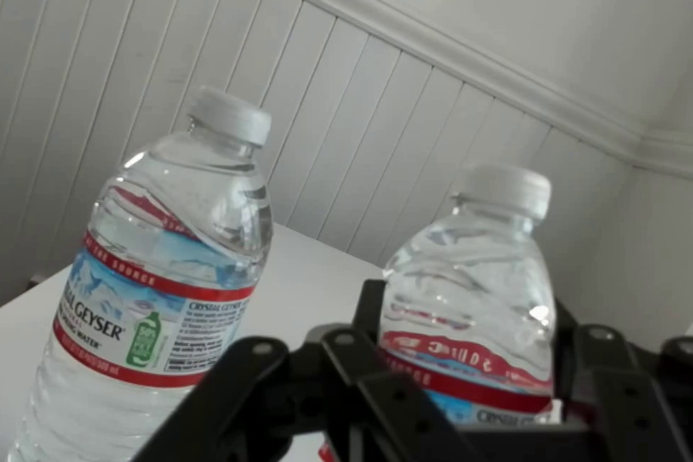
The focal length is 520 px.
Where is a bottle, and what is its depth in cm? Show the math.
Location: (467, 313)
Endpoints: (384, 291), (552, 298)
Size in pixels = √((552 − 384)² + (298 − 291)²) = 168 px
True size ≈ 4.7 cm
Depth = focal length × true size / size in pixels = 520 × 4.7 / 168 = 14.5 cm
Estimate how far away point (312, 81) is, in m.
1.163
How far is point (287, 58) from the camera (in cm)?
114.5
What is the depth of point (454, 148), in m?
1.219
